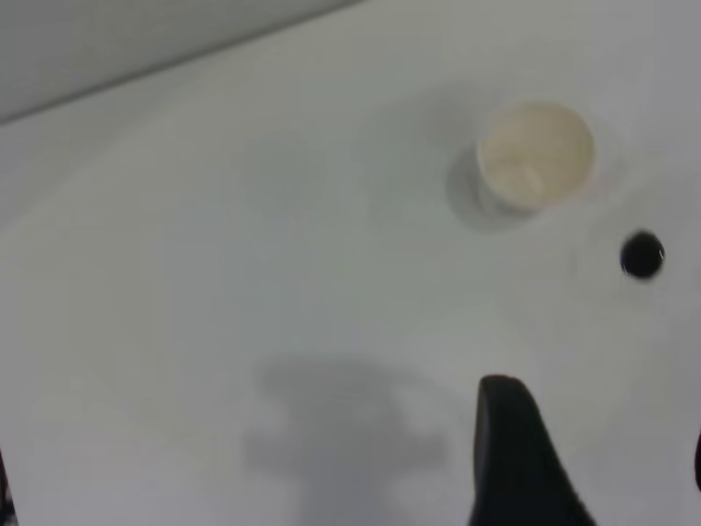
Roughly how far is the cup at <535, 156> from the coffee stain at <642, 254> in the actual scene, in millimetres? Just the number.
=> 133
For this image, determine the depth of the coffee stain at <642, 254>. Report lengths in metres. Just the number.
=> 0.614
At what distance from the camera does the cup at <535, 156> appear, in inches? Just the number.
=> 24.0
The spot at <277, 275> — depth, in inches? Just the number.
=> 24.9
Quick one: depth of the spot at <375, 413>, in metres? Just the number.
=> 0.606
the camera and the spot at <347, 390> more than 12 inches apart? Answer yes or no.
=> yes
